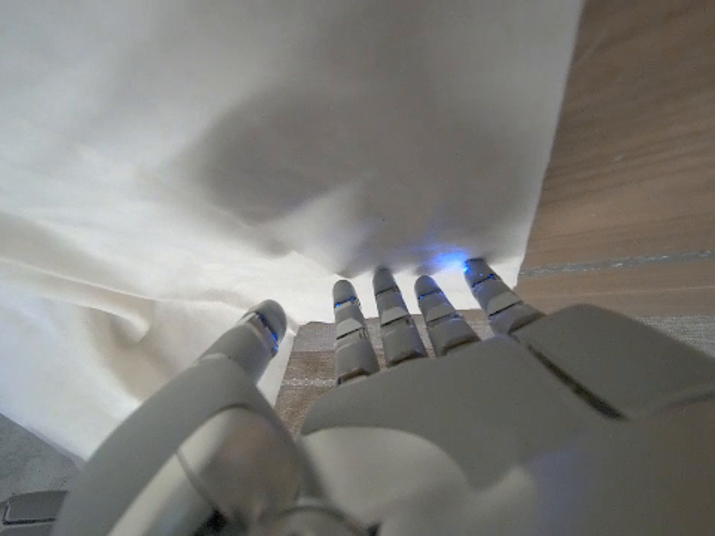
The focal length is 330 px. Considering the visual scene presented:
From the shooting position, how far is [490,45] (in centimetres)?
6.6

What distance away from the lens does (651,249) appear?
0.174 m

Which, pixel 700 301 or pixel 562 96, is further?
pixel 700 301

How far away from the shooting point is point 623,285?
251mm

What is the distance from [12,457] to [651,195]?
1014mm

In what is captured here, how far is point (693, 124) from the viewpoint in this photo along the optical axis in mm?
87

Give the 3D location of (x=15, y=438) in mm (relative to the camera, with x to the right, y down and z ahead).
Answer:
(-692, 317, 634)

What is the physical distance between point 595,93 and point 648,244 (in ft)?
0.423

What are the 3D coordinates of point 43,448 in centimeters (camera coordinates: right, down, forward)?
(-66.6, 35.3, 66.7)

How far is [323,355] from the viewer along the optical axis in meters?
0.624

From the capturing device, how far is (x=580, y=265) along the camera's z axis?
205 mm

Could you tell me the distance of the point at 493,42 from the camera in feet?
0.216

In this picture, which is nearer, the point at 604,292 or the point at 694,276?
the point at 694,276

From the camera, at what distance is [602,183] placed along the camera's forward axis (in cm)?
11.3

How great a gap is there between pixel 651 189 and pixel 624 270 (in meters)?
0.118

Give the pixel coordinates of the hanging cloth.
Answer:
(173, 164)
